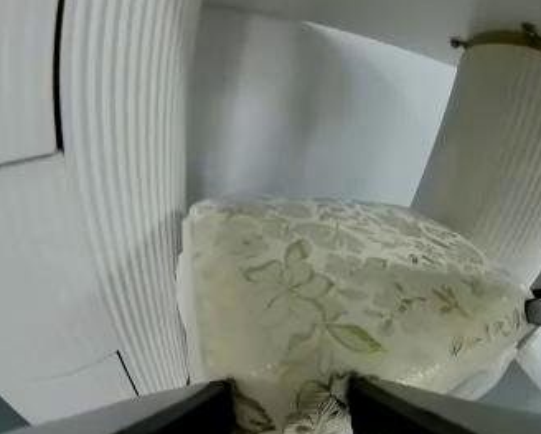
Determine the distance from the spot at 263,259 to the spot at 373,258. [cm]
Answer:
6.0
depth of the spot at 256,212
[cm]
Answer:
15.5
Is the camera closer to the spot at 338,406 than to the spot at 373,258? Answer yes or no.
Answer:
Yes.
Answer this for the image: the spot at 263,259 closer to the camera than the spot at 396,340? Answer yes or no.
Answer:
No.
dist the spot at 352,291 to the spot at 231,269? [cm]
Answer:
5.9
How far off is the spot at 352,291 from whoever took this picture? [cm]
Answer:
10.9
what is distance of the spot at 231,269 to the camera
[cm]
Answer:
12.0
